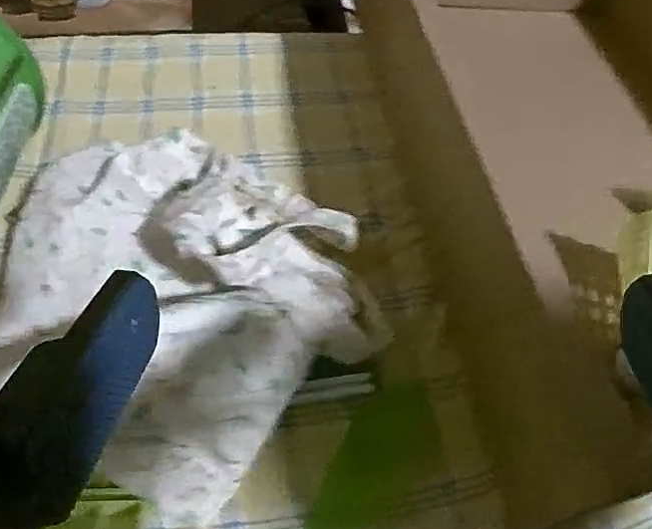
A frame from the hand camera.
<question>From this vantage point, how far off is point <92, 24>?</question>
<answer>That's 0.611 m.</answer>
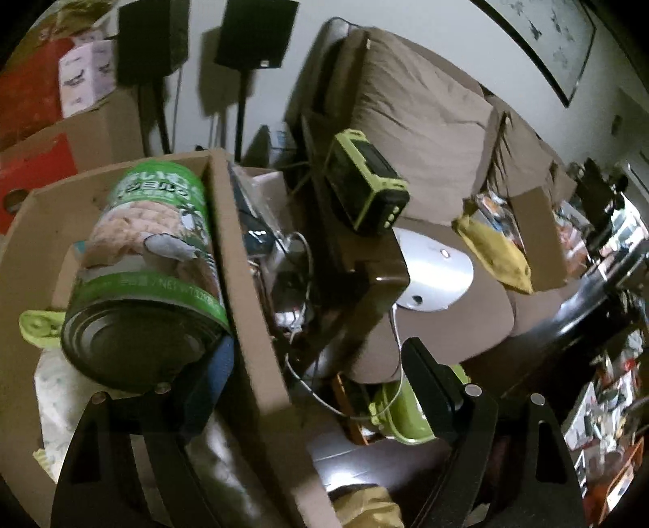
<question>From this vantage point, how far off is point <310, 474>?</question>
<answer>That's 0.076 m.</answer>
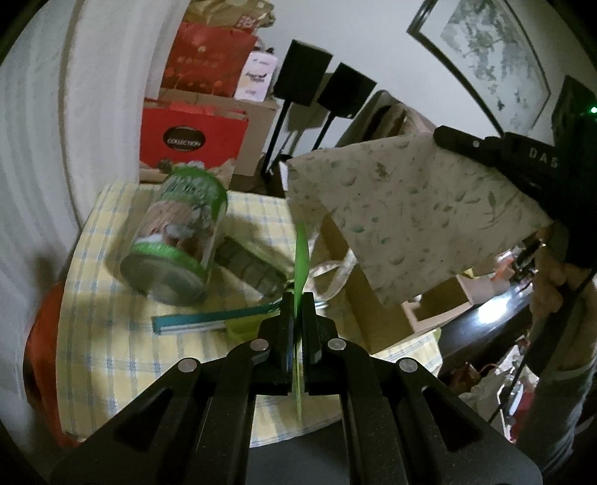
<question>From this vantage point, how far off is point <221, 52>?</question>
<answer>That's 0.437 m.</answer>
